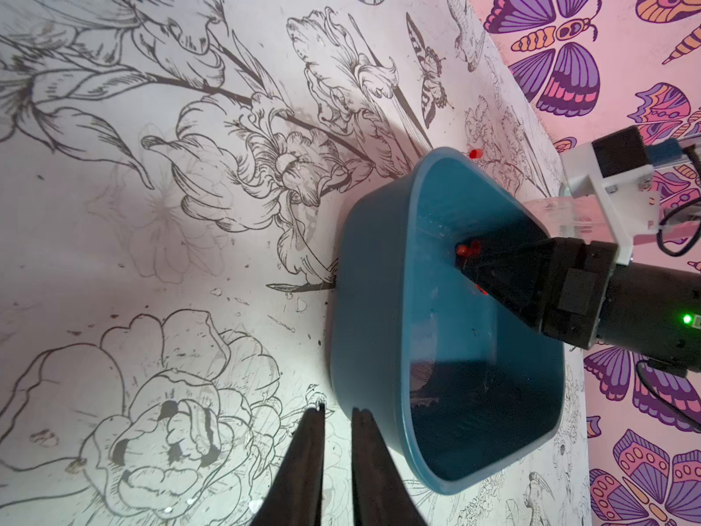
- Distance, the surface at (33, 40) to the surface at (616, 138)? Use centimetres. Return JSON.
- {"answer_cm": 34.4}
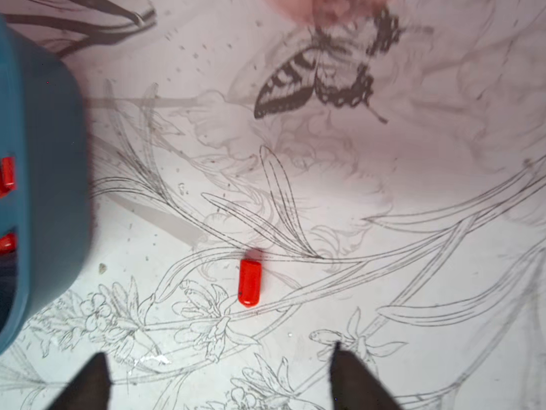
- Distance, the surface at (148, 342) to the surface at (290, 162)? Use centimetres. Return JSON.
- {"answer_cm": 13.1}
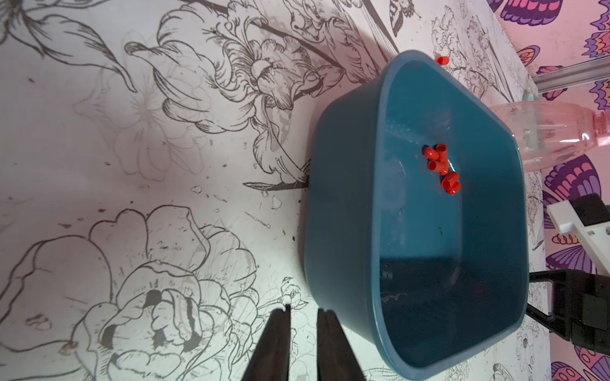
- Distance, the surface at (601, 100) to the surface at (364, 31)? Use centimetres. Return JSON.
- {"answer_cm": 69.9}
